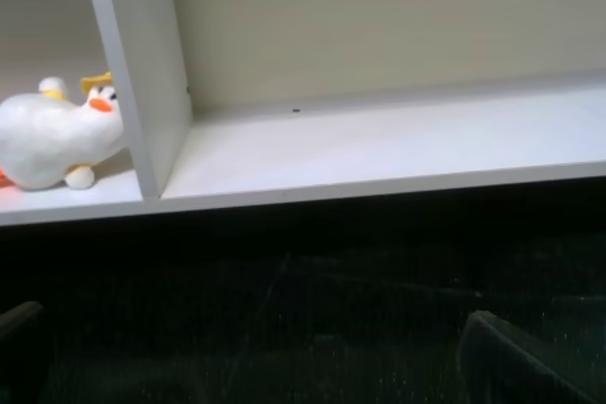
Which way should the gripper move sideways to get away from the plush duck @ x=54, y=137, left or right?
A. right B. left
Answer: A. right
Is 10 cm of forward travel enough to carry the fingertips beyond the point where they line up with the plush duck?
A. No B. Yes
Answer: A. No
